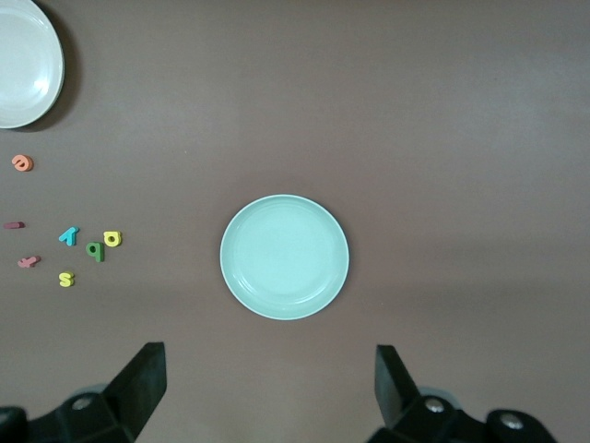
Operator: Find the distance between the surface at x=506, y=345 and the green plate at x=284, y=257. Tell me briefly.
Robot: About 0.389m apart.
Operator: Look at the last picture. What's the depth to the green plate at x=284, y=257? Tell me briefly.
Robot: That's 0.568m.
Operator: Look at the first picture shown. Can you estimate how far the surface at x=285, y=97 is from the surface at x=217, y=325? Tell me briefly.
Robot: ~0.385m
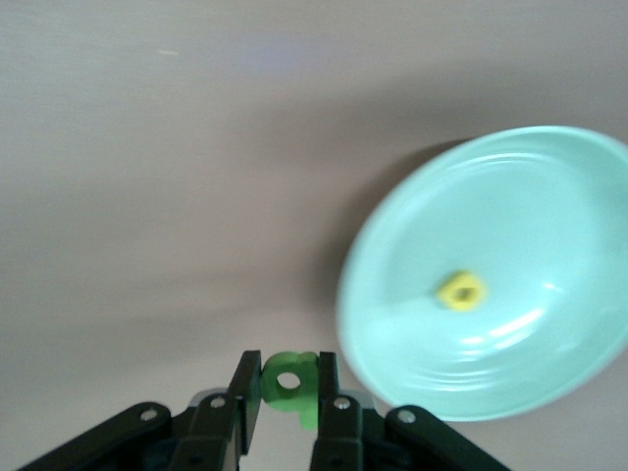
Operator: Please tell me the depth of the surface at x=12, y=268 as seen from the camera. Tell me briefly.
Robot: The depth is 0.214m.
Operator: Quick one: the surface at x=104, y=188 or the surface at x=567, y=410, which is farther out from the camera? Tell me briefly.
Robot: I think the surface at x=567, y=410.
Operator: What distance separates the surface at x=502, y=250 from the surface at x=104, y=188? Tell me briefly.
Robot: Around 0.237m.
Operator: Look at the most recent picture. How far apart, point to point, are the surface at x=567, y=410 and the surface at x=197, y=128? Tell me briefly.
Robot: 0.350m
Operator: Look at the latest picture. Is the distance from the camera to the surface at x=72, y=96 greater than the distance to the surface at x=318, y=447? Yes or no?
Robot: Yes
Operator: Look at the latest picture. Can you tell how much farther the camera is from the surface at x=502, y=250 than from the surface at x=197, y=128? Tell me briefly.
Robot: The surface at x=502, y=250 sits 0.041m further back.
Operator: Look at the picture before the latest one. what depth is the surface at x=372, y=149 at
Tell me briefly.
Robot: I'd estimate 0.537m.
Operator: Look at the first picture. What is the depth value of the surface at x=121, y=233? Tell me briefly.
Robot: I'd say 0.583m.
